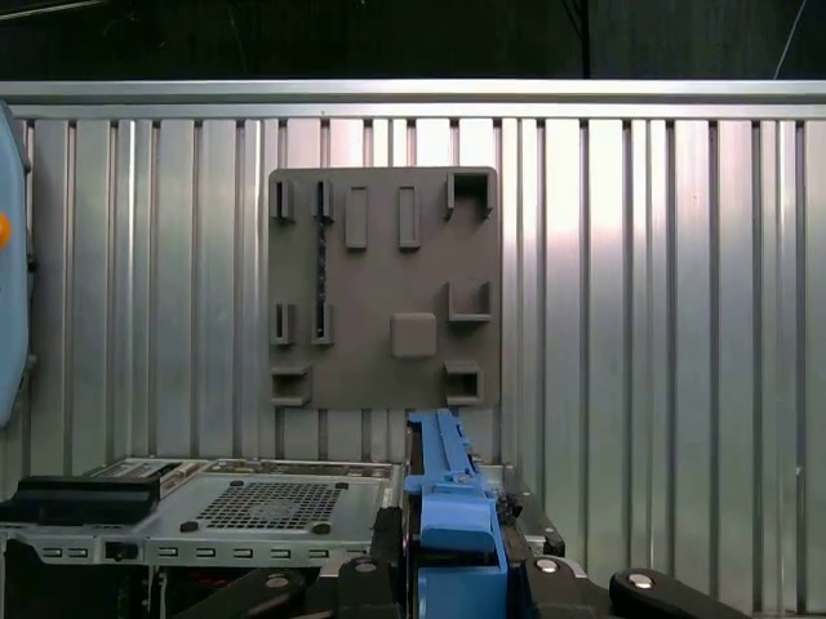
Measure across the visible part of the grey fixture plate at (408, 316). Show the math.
Physical size ≈ 21.3 cm
Edge pixels: (384, 169), (384, 406)
Size in pixels = 406 − 169 = 237 px
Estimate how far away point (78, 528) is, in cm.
30.7
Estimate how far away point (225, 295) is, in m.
0.468
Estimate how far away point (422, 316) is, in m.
0.322
